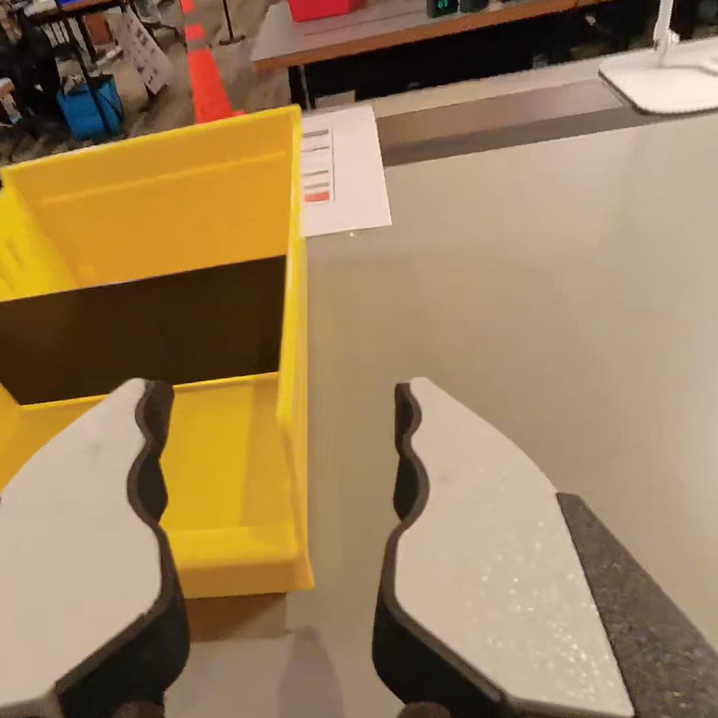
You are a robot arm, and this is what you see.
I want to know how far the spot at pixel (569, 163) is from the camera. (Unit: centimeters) 50.0
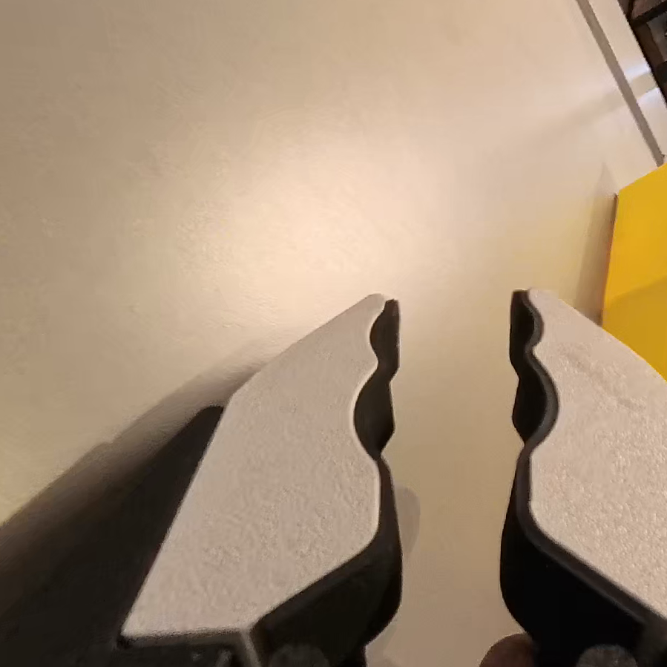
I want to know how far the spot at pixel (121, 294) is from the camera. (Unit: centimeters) 12.8
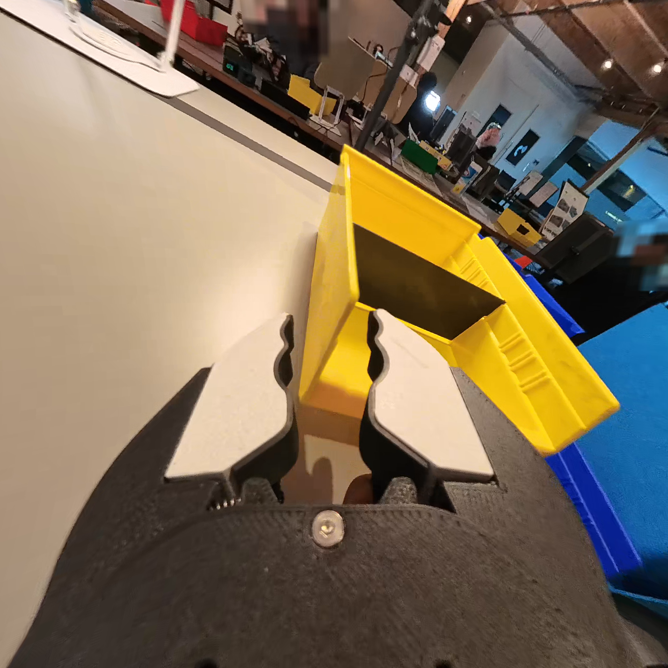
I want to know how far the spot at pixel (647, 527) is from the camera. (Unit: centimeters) 34.8
